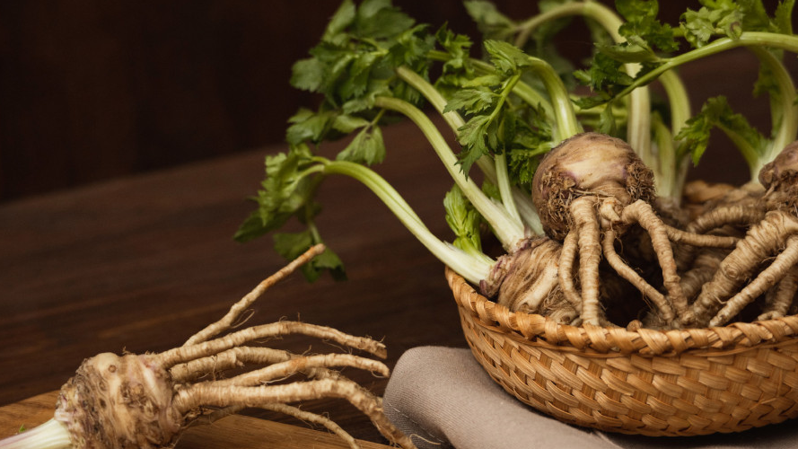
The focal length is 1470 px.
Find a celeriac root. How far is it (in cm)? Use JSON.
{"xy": [600, 218], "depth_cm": 99.0}
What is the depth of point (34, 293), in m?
1.328
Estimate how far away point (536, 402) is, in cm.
95.3
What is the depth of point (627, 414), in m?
0.915
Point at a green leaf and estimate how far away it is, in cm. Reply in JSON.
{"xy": [726, 125], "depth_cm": 112.9}
